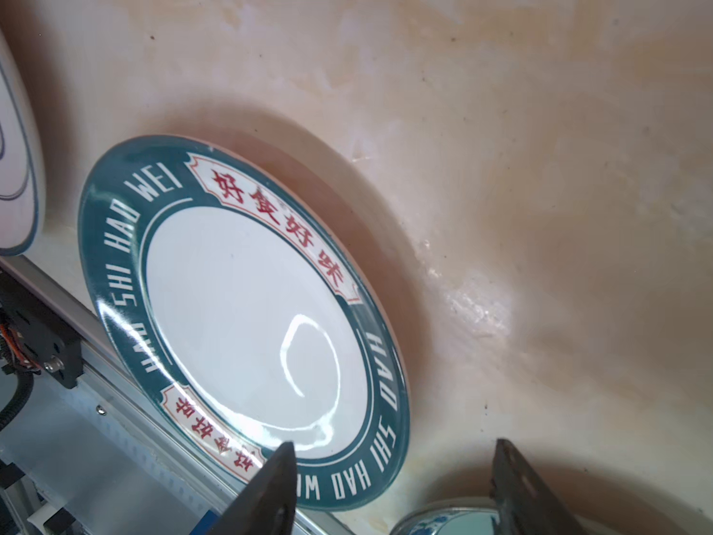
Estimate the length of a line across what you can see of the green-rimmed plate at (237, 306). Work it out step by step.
Actual span ≈ 17.3 cm
Edge pixels: (108, 151), (381, 492)
Span in the image = √((381 − 108)² + (492 − 151)²) = 437 px
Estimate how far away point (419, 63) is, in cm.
8.9
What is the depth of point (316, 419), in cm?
16.1
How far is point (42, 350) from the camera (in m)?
0.253
